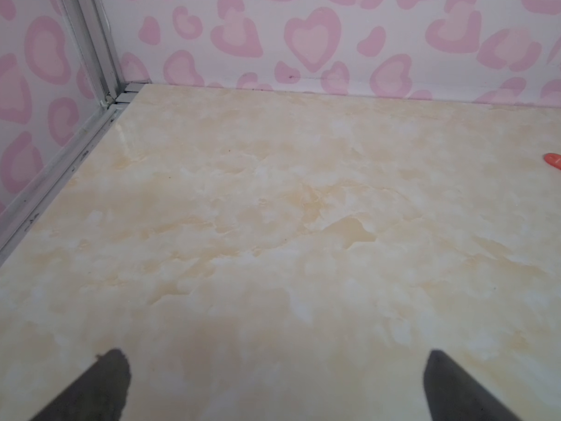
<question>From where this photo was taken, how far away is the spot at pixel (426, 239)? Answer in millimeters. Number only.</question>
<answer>261</answer>
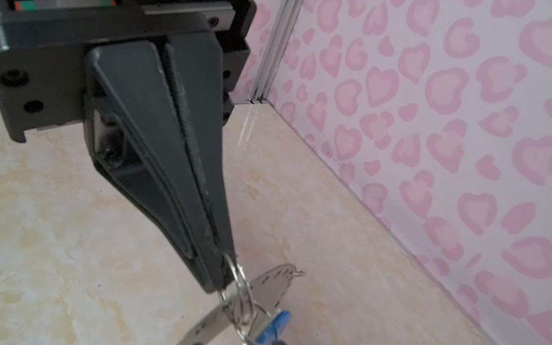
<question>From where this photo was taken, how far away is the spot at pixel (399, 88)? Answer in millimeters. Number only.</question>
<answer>679</answer>
